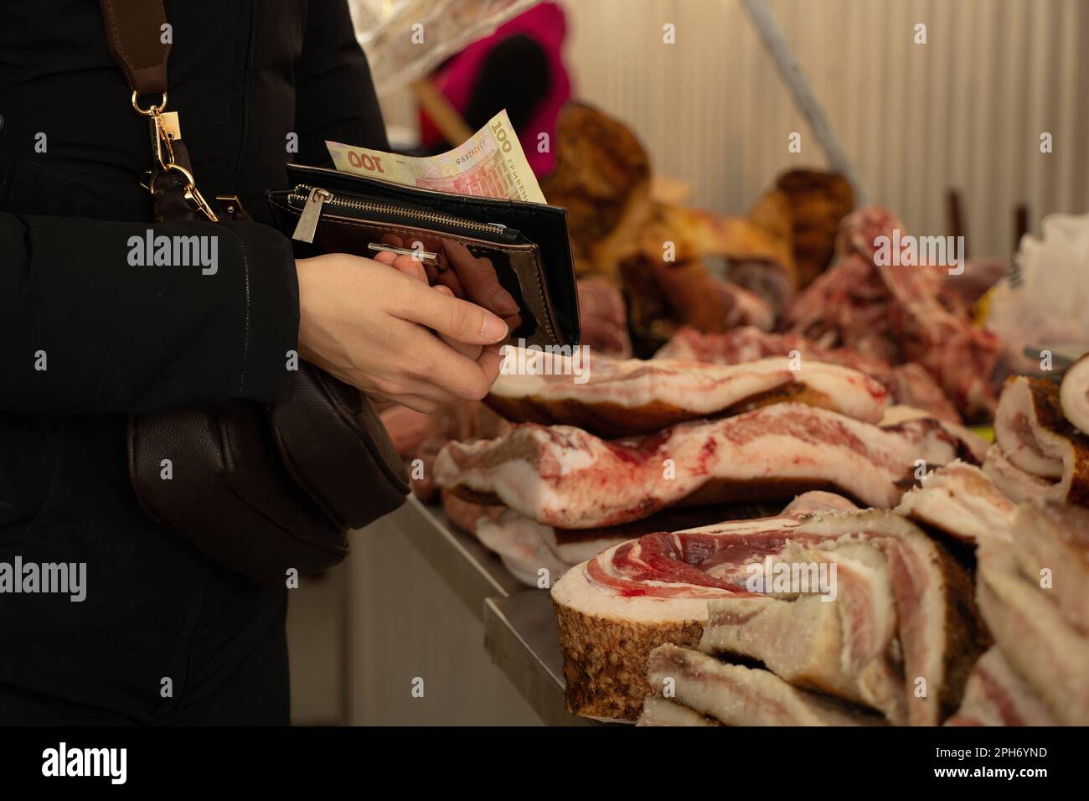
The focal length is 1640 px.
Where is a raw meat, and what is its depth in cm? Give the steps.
Location: (692, 464)
Opposite edges: (439, 482), (962, 447)
Size in the image = √((962 - 439)² + (482 - 447)²) = 524 px
True size ≈ 36.1 cm
Distance from the camera = focal length × true size / size in the image = 1640 × 36.1 / 524 = 113.0 cm
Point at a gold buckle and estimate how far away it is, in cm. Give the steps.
Location: (191, 192)
Opposite edges: (167, 166), (218, 221)
Size in the image = √((218 - 167)² + (221 - 166)²) = 75 px
True size ≈ 4.6 cm
Distance from the camera = focal length × true size / size in the image = 1640 × 4.6 / 75 = 100.6 cm
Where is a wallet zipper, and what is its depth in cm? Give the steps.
Location: (338, 200)
Opposite edges: (287, 198), (505, 227)
Size in the image = √((505 - 287)² + (227 - 198)²) = 220 px
True size ≈ 13.3 cm
Distance from the camera = focal length × true size / size in the image = 1640 × 13.3 / 220 = 99.1 cm
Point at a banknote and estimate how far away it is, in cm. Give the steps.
Location: (454, 166)
Opposite edges: (334, 162), (533, 173)
Size in the image = √((533 - 334)² + (173 - 162)²) = 199 px
True size ≈ 12.2 cm
Distance from the camera = focal length × true size / size in the image = 1640 × 12.2 / 199 = 100.5 cm
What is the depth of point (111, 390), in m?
0.918
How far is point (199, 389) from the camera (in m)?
0.931
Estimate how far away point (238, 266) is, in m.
0.927
